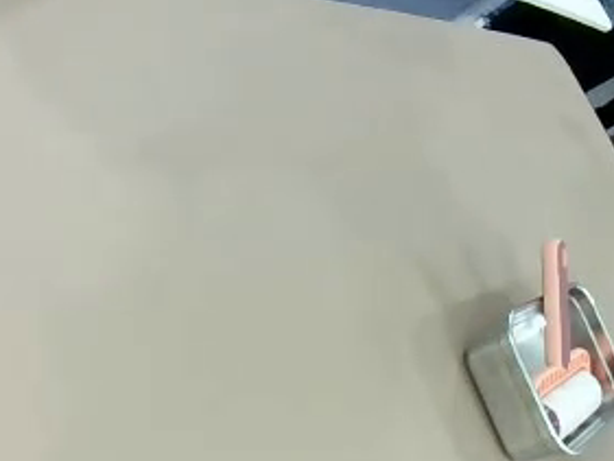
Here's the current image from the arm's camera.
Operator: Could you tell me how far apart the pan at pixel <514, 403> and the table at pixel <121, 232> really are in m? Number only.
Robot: 0.335
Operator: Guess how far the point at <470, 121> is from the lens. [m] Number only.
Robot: 0.854
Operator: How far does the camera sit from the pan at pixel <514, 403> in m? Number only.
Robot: 0.600
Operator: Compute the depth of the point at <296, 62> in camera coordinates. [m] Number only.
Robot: 0.671
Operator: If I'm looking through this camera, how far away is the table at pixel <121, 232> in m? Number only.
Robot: 0.462
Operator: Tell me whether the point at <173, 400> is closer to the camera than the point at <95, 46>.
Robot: yes
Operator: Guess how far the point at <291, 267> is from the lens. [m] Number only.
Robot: 0.550
